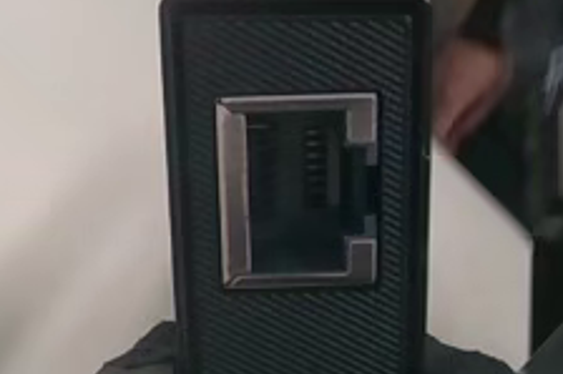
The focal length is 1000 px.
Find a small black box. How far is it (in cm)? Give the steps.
Position in the image: (297, 81)
Edges: (179, 330), (423, 330)
Size in pixels = 423 - 179 = 244 px
Physical size ≈ 1.9 cm
Distance from the camera = focal length * physical size / size in pixels = 1000 * 1.9 / 244 = 7.8 cm
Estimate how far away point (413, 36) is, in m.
0.08
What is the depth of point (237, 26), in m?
0.08
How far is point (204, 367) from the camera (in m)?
0.08
